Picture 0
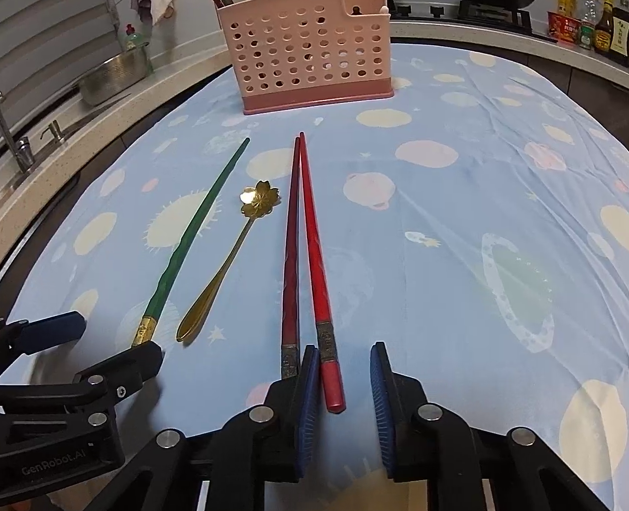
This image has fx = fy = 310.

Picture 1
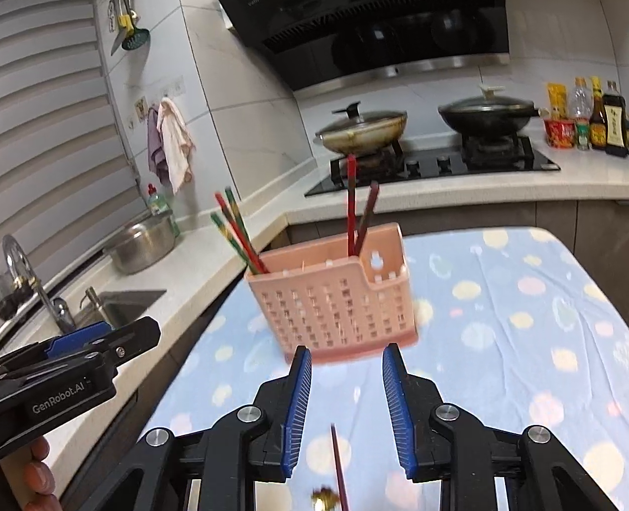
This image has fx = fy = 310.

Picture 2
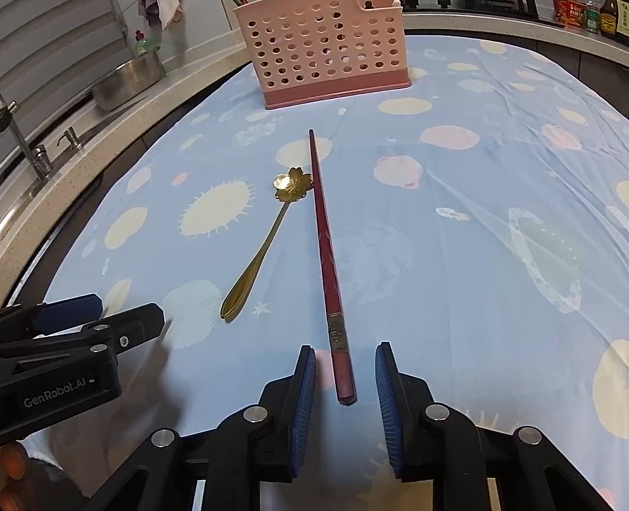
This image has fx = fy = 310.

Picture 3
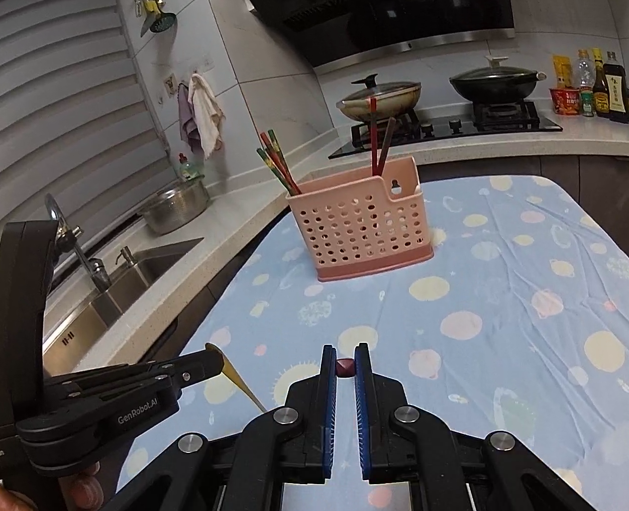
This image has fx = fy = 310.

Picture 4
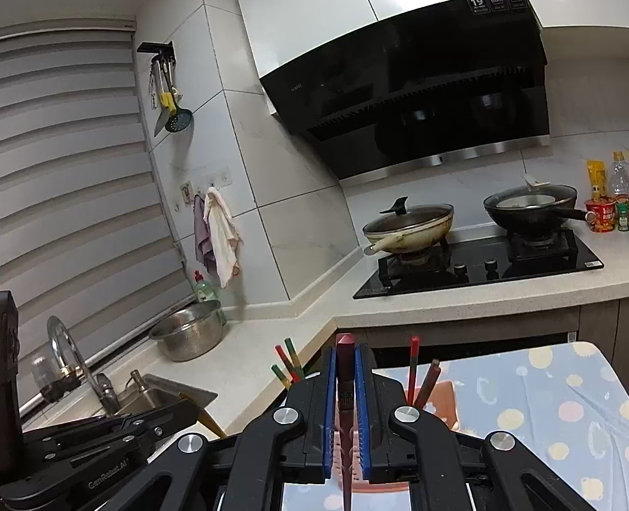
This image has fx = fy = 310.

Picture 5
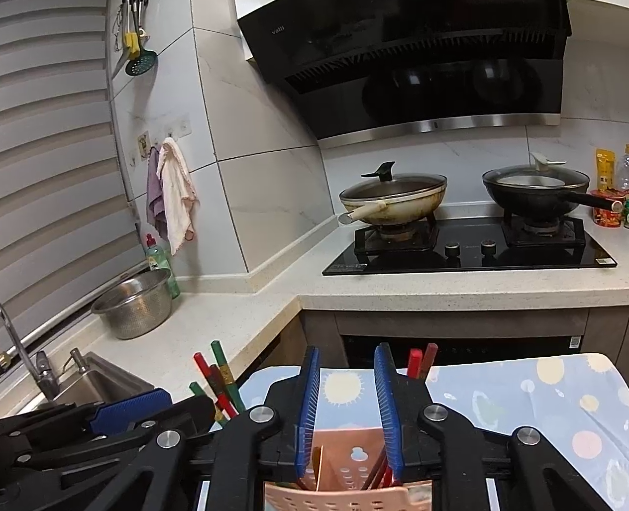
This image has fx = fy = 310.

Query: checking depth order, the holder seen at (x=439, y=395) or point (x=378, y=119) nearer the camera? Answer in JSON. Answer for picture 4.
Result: {"answer": "holder seen at (x=439, y=395)"}
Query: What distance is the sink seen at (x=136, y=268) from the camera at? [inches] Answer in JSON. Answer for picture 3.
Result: {"answer_in": 33.8}
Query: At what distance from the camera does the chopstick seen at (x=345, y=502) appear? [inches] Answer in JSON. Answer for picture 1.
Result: {"answer_in": 8.4}
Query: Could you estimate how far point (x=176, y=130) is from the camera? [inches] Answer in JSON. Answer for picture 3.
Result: {"answer_in": 42.2}
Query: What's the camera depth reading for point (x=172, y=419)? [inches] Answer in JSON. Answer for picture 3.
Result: {"answer_in": 12.9}
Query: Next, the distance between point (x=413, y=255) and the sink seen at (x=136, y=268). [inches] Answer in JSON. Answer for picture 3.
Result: {"answer_in": 32.5}
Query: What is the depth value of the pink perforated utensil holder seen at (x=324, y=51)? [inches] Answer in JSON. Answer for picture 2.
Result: {"answer_in": 11.8}
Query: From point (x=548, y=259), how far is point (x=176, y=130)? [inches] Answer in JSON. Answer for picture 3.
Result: {"answer_in": 49.1}
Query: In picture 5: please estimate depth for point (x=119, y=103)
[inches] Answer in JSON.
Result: {"answer_in": 32.4}
